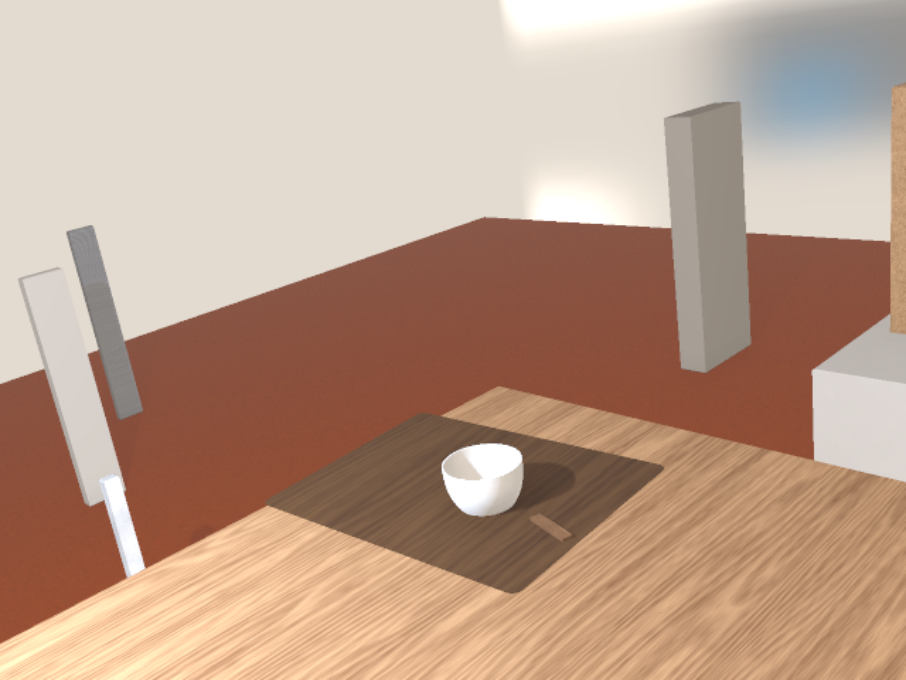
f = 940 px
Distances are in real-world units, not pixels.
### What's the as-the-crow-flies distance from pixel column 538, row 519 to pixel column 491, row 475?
4.9 inches

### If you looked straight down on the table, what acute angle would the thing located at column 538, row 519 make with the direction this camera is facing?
27 deg

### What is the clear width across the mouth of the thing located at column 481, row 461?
3.9 inches

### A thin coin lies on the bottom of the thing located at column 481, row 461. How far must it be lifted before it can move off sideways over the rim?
2.1 inches

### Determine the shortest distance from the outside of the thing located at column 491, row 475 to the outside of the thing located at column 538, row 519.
1.4 inches

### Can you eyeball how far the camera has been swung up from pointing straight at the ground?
72 deg

